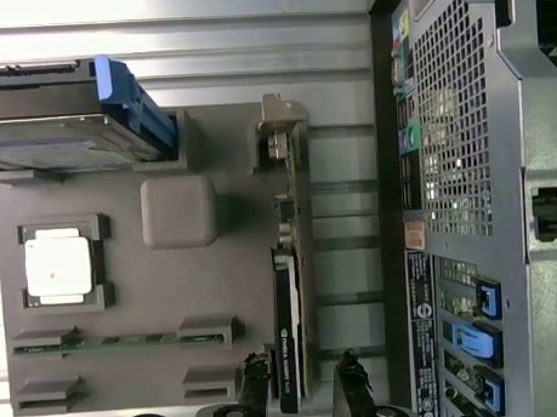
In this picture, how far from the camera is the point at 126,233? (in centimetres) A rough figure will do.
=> 33cm
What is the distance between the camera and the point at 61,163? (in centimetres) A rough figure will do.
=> 28cm
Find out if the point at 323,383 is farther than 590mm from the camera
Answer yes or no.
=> no
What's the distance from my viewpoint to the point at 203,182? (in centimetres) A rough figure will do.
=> 19cm
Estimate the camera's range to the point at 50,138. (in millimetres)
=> 211mm
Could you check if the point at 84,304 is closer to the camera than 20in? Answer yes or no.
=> yes
